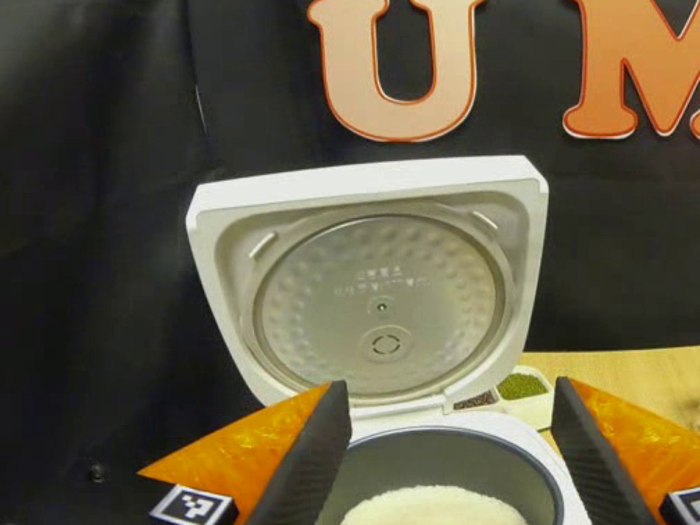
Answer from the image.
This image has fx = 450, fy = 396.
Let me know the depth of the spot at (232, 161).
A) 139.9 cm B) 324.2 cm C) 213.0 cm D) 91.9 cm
D
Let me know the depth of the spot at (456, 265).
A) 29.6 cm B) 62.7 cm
A
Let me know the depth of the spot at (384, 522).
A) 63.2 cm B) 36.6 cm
B
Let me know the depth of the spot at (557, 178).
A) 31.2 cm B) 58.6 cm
B
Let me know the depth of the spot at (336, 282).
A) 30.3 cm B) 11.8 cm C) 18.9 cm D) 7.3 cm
A
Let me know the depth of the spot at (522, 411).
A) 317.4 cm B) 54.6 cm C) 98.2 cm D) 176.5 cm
B
